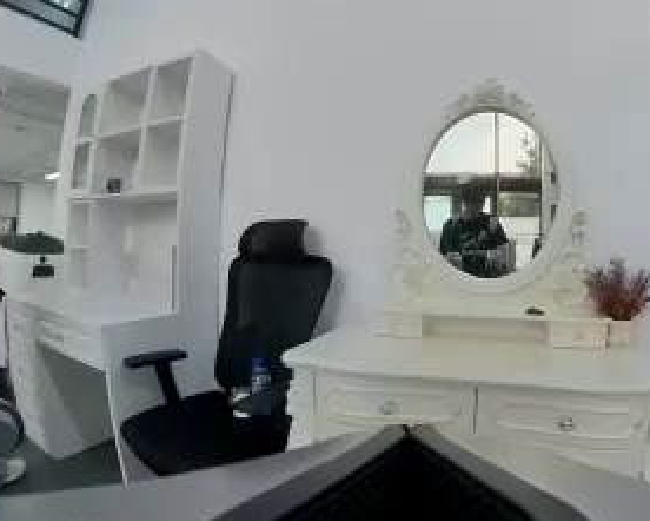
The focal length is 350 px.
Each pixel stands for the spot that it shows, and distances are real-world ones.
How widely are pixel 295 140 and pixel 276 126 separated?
0.427 ft

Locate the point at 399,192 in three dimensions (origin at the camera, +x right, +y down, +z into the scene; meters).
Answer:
(0.257, -0.244, 1.226)

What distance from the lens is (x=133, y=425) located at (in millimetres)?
1107

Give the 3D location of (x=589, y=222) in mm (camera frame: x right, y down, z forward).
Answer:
(816, -120, 901)

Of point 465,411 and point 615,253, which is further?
point 615,253

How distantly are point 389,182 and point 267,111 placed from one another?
0.694 metres

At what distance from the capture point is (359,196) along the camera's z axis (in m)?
1.311

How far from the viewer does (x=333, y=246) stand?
137.6 cm

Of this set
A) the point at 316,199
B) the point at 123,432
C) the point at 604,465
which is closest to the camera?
the point at 604,465

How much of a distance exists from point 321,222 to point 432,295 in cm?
52.8

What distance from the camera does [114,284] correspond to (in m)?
1.943

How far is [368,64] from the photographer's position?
50.76 inches

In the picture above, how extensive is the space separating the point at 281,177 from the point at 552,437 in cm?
132.9

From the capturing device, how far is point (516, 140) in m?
1.024

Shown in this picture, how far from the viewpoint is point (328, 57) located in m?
1.388

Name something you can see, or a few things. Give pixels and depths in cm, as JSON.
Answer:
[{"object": "knob", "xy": [556, 423], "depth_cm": 61.2}]

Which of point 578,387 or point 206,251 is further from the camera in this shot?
point 206,251

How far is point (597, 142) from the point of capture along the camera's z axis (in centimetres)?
88.4
